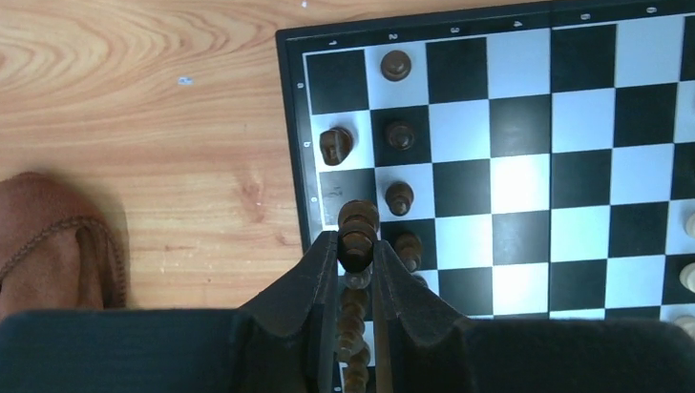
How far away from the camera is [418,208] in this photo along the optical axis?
23.2 cm

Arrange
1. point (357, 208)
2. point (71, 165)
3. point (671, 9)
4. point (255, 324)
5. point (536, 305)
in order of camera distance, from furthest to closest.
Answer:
point (71, 165) → point (536, 305) → point (671, 9) → point (357, 208) → point (255, 324)

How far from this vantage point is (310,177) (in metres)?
0.234

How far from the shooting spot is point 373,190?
0.232 meters

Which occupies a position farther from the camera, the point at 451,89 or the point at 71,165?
the point at 71,165

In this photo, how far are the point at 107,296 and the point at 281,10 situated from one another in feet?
0.703

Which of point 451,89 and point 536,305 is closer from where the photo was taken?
point 451,89

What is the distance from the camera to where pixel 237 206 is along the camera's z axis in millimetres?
259

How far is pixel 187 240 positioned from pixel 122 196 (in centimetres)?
4.9

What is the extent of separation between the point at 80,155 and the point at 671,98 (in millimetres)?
340

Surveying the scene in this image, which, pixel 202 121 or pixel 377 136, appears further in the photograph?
pixel 202 121

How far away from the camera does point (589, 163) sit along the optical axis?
0.714ft

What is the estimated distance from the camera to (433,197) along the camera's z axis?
23.0 cm

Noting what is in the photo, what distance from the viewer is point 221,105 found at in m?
0.245

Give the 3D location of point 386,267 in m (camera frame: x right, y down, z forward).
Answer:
(0.010, 0.019, 0.108)

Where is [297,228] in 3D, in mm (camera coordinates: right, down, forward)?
(-31, 20, 259)

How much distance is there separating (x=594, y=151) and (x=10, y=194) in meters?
0.330

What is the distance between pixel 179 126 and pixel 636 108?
25.5cm

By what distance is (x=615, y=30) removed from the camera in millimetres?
202

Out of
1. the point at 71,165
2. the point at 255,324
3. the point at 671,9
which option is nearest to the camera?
the point at 255,324

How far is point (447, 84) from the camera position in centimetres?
21.5

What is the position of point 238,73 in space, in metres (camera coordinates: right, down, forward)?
(-0.063, -0.071, 0.240)

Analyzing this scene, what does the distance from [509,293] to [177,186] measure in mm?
212
